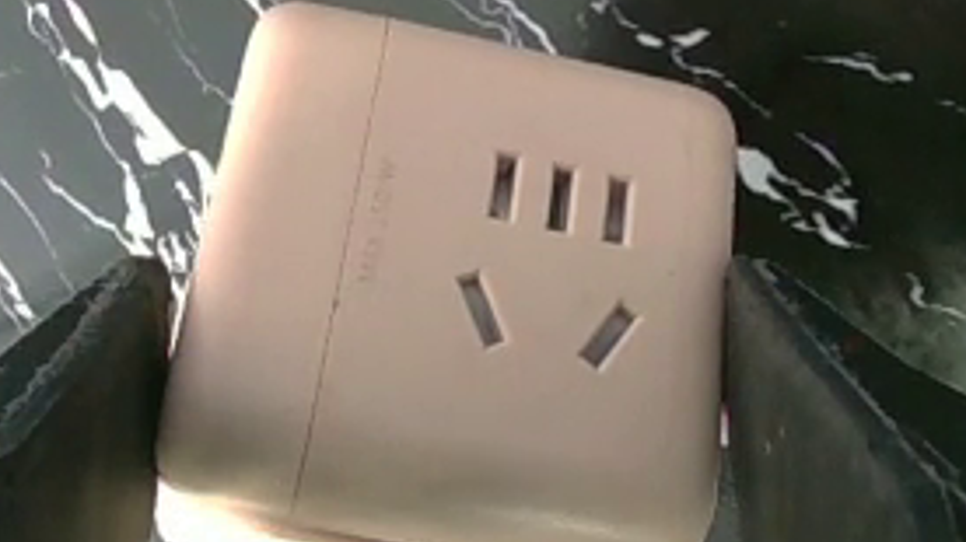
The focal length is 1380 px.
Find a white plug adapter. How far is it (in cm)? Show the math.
Position in the image: (456, 316)
Edges: (201, 256), (718, 347)
Span in the image = √((718 - 201)² + (347 - 256)²) = 525 px
Real span ≈ 5.2 cm
Depth = focal length · real span / span in the image = 1380 · 5.2 / 525 = 13.7 cm
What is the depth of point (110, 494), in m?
0.121
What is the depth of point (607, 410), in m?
0.132
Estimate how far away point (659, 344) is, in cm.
13.6
